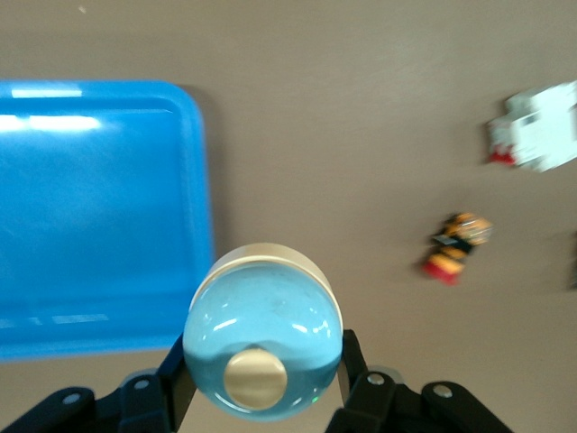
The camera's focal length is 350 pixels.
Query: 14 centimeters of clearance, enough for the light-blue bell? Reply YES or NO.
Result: YES
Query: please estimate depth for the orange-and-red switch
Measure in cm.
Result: 37
